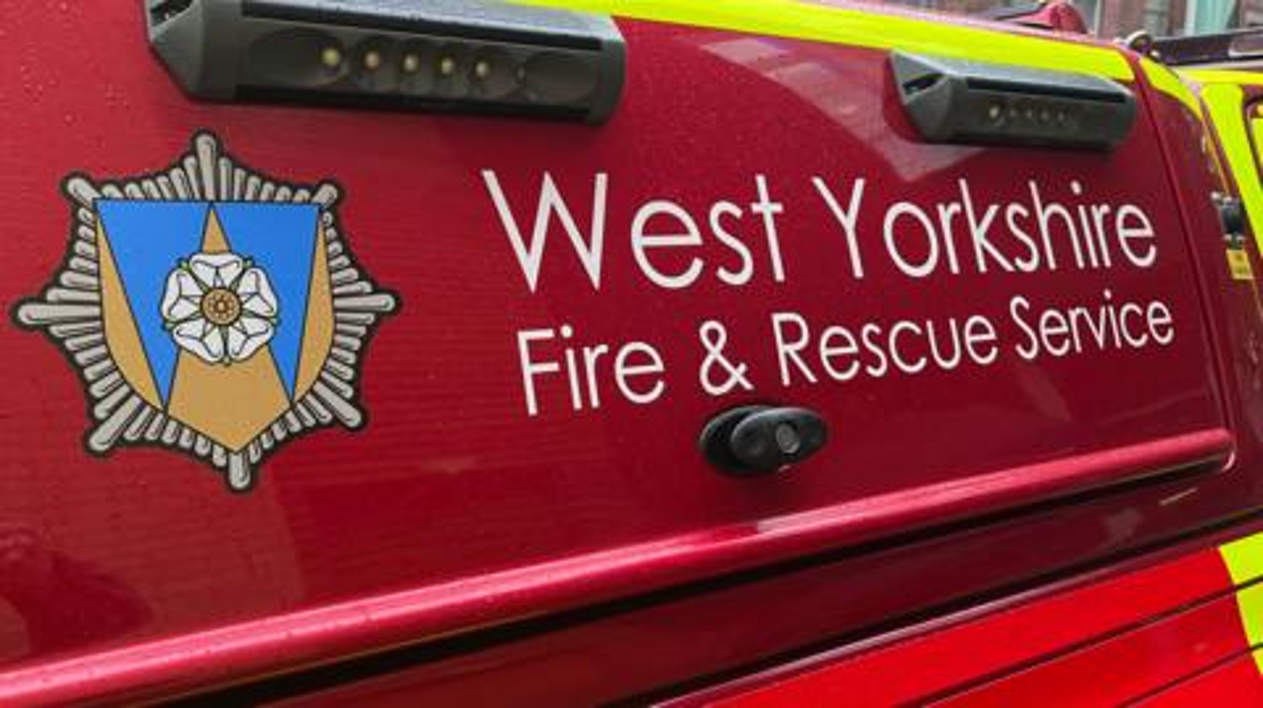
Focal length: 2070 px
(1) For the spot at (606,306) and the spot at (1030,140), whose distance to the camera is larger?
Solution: the spot at (1030,140)
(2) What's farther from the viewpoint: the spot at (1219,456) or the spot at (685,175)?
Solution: the spot at (1219,456)
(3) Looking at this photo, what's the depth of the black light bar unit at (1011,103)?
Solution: 2.55 m
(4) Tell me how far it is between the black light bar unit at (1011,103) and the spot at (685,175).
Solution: 0.54 m
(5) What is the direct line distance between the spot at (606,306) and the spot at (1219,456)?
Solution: 1.06 m
